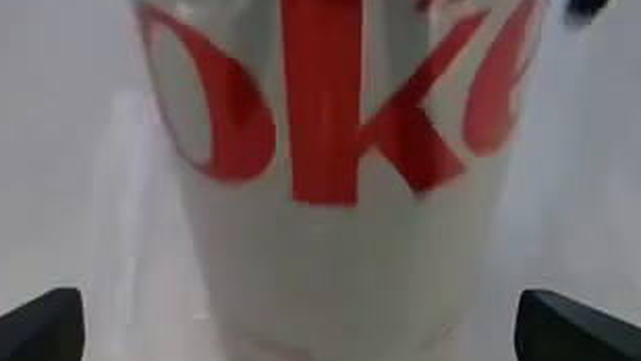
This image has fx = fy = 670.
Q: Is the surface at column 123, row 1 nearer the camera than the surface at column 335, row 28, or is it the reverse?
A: The surface at column 335, row 28.
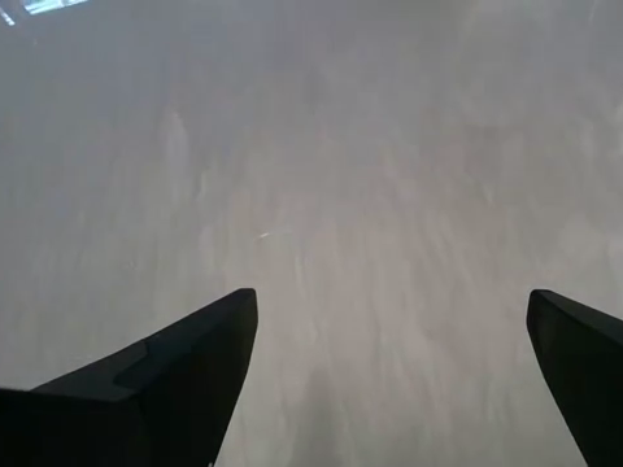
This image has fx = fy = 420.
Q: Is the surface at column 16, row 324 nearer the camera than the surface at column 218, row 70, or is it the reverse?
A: The surface at column 16, row 324.
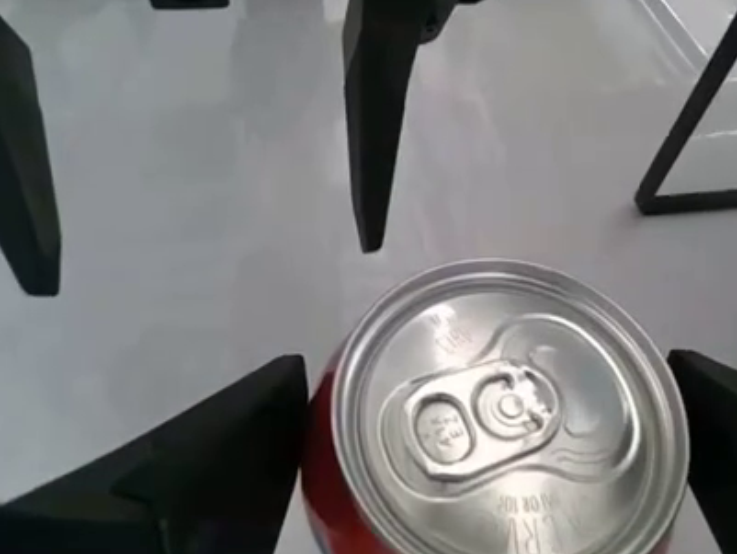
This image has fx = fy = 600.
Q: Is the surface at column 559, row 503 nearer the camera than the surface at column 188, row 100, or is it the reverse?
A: The surface at column 559, row 503.
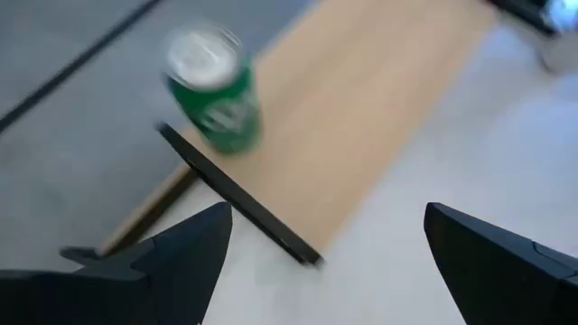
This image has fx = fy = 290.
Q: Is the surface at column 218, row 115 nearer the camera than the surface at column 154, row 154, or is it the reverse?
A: The surface at column 218, row 115.
